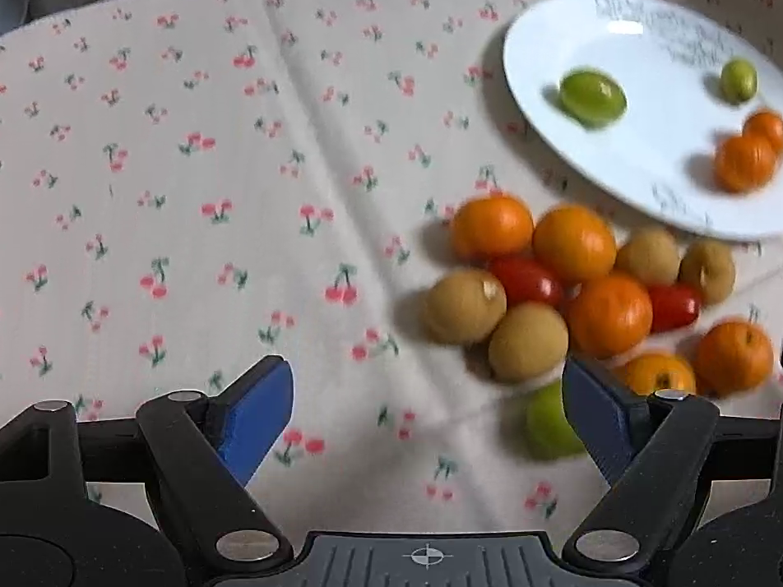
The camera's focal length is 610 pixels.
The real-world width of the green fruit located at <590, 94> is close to 3.4 cm.
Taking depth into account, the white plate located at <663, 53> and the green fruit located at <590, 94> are 10.9 cm apart.
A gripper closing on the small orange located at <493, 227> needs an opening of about 3.3 cm.
